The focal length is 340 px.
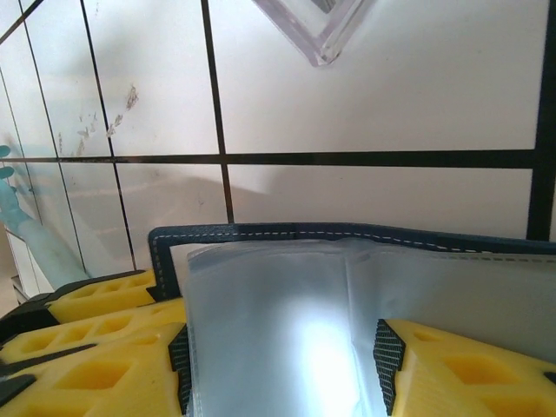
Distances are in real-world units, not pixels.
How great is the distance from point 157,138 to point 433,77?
0.409 ft

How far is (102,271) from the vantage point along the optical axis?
258 mm

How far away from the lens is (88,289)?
5.86 inches

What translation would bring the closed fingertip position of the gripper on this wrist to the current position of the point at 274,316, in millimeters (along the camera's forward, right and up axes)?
(2, -3, 6)

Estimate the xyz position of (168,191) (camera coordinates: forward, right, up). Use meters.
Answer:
(0.167, -0.053, 0.010)

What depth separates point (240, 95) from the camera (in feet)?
0.391

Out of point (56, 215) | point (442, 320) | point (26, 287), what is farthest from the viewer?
point (26, 287)

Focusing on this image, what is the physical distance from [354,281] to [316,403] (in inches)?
1.51

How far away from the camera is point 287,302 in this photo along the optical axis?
0.310 feet

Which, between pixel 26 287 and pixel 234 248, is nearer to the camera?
pixel 234 248

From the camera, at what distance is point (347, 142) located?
0.315 ft

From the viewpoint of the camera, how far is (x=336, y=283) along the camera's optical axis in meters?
0.093

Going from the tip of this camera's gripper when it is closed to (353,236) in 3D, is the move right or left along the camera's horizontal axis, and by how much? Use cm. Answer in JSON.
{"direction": "right", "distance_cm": 2.0}

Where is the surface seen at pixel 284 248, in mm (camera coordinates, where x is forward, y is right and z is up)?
(96, 2, -10)

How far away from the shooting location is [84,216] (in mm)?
255

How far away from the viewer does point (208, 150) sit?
0.452 ft

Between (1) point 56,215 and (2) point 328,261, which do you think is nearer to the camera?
(2) point 328,261

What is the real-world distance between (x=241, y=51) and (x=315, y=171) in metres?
0.048

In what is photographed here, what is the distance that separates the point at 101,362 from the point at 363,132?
0.083m

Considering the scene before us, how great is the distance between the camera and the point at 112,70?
0.175 m

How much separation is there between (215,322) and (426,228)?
6.0cm

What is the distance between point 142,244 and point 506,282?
0.594 feet

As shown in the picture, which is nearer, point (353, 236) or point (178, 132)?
point (353, 236)

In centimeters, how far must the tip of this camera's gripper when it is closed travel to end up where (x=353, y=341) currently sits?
1.9

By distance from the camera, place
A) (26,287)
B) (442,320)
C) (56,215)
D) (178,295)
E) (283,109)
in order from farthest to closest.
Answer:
(26,287), (56,215), (178,295), (283,109), (442,320)

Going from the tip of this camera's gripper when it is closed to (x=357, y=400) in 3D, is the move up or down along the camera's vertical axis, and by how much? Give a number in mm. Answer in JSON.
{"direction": "down", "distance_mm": 20}

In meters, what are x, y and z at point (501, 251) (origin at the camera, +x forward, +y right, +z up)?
(0.075, 0.050, -0.009)
